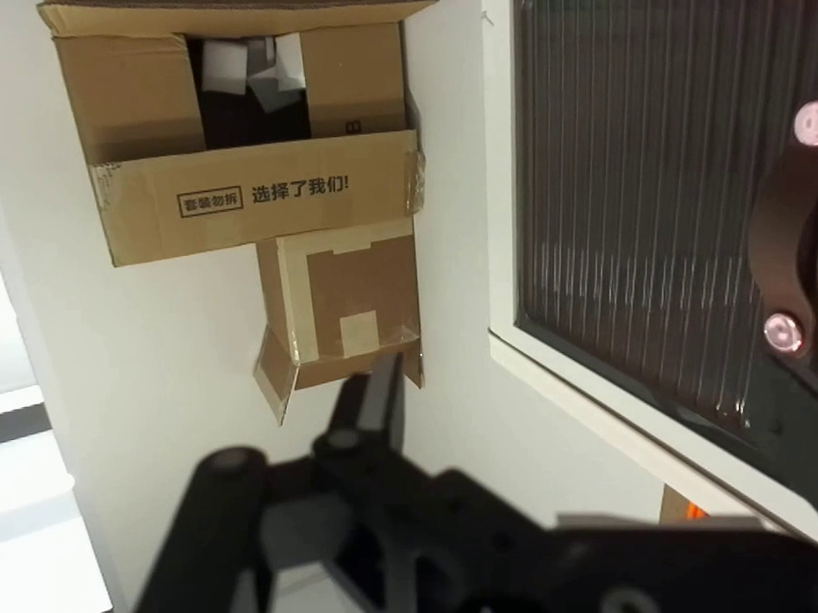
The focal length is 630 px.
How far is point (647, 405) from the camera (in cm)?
32.9
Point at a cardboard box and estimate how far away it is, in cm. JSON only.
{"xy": [192, 201], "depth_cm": 108.0}
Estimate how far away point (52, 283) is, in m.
1.258
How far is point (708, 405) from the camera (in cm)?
29.4
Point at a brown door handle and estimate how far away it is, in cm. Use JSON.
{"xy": [802, 181], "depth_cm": 21.9}
